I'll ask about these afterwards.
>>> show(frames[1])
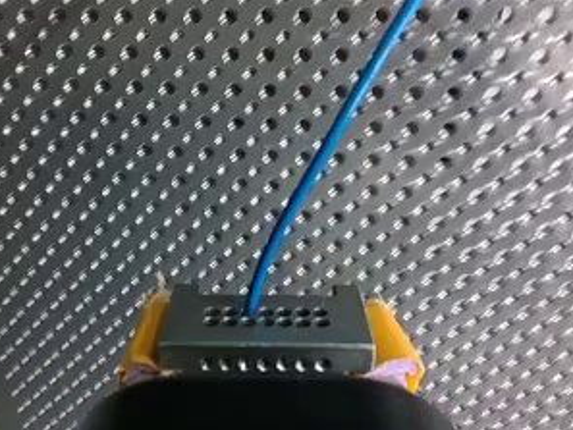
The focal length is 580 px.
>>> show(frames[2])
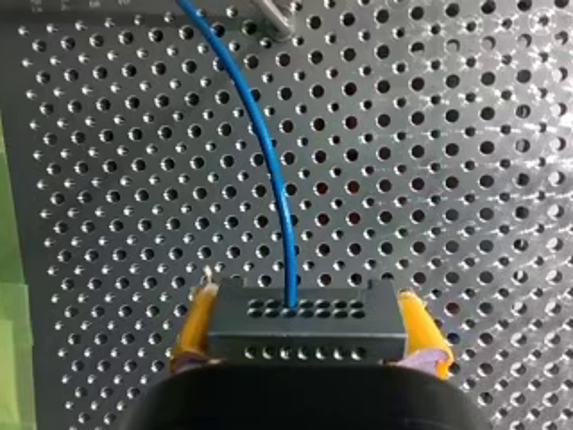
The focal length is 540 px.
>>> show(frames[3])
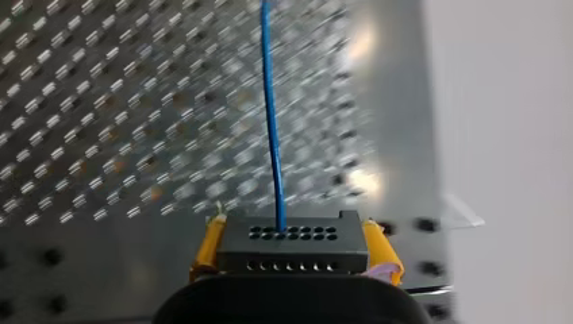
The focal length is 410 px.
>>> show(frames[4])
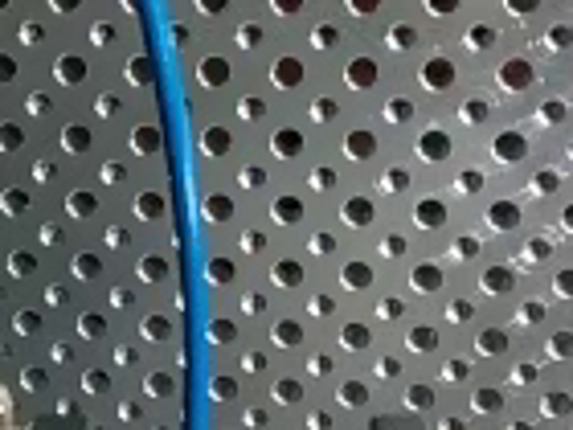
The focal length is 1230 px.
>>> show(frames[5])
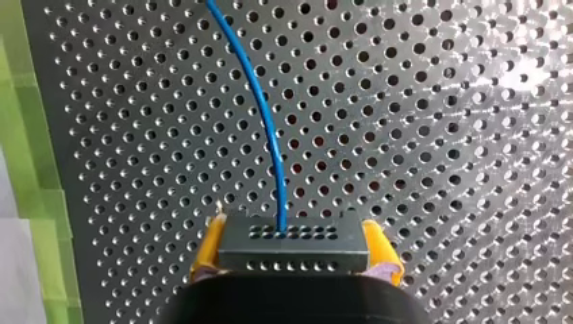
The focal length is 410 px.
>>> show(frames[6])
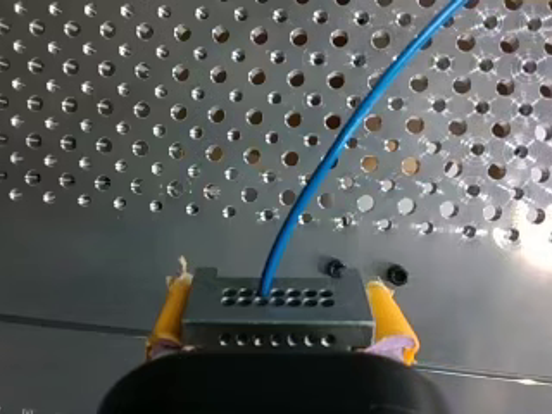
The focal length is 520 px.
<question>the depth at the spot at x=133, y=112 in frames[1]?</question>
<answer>35.0cm.</answer>
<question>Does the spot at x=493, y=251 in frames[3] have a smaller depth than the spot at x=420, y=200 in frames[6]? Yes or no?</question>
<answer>No.</answer>
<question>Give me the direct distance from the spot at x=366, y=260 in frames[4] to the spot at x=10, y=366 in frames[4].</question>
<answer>11.8cm.</answer>
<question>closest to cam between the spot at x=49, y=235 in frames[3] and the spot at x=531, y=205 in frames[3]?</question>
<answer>The spot at x=49, y=235 in frames[3].</answer>
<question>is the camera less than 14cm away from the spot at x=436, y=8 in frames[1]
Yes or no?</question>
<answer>No.</answer>
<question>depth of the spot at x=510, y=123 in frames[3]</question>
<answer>28.7cm.</answer>
